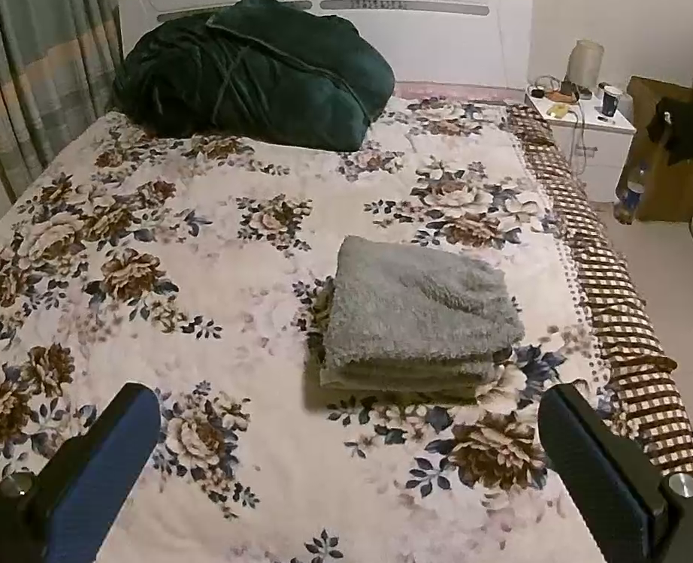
What's the distance between the bed located at column 207, row 493 and pixel column 576, row 100?
(A) 5219 mm
(B) 3425 mm
(C) 7954 mm
(D) 2247 mm
D
What's the distance between pixel column 337, row 373 and pixel column 442, row 551?
(A) 193 mm
(B) 345 mm
B
What's the distance between pixel column 628, row 363 and pixel column 687, row 222?
(A) 4129 mm
(B) 1902 mm
(C) 876 mm
B
What's the distance between pixel column 147, row 179 and pixel column 643, row 174?
(A) 2208 mm
(B) 1054 mm
A
Estimate the distance between the camera and the bed located at column 207, row 493.
(A) 709 mm
(B) 1145 mm
A
